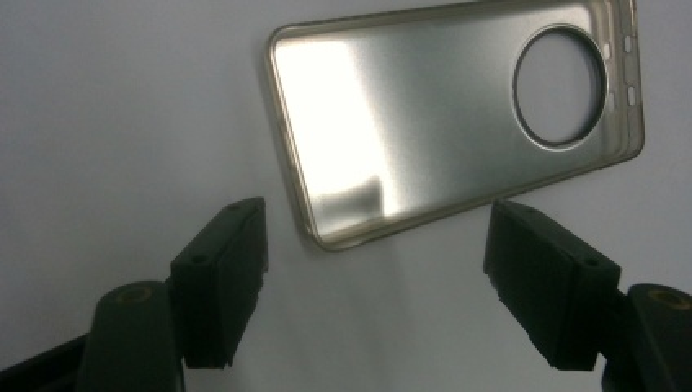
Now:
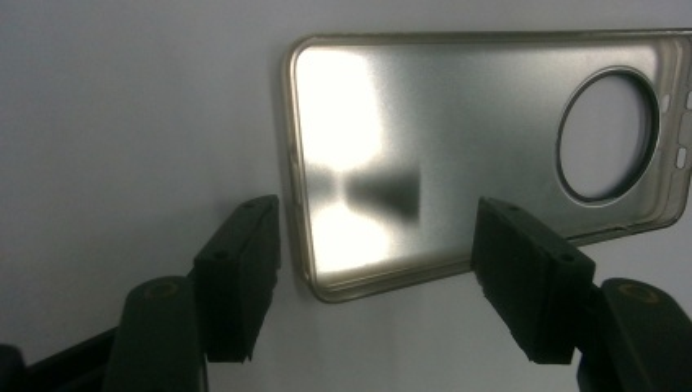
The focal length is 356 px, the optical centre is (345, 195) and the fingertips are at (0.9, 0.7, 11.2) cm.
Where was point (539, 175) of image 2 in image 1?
[503, 126]
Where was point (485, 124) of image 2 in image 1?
[446, 87]
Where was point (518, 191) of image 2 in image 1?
[487, 143]
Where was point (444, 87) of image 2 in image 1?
[406, 59]
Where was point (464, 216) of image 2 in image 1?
[442, 169]
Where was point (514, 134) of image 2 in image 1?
[474, 93]
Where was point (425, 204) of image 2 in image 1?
[405, 162]
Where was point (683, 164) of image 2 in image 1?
[634, 101]
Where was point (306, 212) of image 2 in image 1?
[300, 173]
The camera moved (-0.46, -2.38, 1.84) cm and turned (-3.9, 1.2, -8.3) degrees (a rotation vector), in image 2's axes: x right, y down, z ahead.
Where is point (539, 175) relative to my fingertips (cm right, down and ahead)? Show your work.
In image 1: (503, 126)
Lens distortion: small
Corrected for the turn = (503, 126) rotated by (3.9, -1.2, 8.3) degrees = (506, 125)
Disparity in y = 125 - 175 = -50 px
Pixels from centre = 125 - 195 = -70 px
Depth = (focal length * move down - pixels from centre * move ahead) / disparity = (356 * (-2.38) - (-70) * 1.84) / (-50) = (-847.28 - (-128.8)) / (-50) = -718.48 / (-50) = 14.4 cm
Right of the camera = (x - centre x) * depth / focal length = (539 - 345) * 14.4 / 356 = 7.8 cm
Down from the camera = (y - centre y) * depth / focal length = (175 - 195) * 14.4 / 356 = -0.8 cm
Offset = (right, down, depth) - fingertips = (7.8, -0.8, 14.4) - (0.9, 0.7, 11.2) = (6.9, -1.5, 3.2) cm
Between the fingers? no
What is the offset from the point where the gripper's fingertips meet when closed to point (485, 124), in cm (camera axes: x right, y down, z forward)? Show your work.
In image 1: (446, 87)
Lens distortion: small
Corrected for the turn = (446, 87) rotated by (3.9, -1.2, 8.3) degrees = (457, 76)
Disparity in y = 76 - 124 = -48 px
Pixels from centre = 76 - 195 = -119 px
Depth = (focal length * move down - pixels from centre * move ahead) / disparity = (356 * (-2.38) - (-119) * 1.84) / (-48) = (-847.28 - (-218.96)) / (-48) = -628.32 / (-48) = 13.1 cm
Right of the camera = (x - centre x) * depth / focal length = (485 - 345) * 13.1 / 356 = 5.2 cm
Down from the camera = (y - centre y) * depth / focal length = (124 - 195) * 13.1 / 356 = -2.6 cm
Offset = (right, down, depth) - fingertips = (5.2, -2.6, 13.1) - (0.9, 0.7, 11.2) = (4.3, -3.3, 1.9) cm
Between the fingers? no
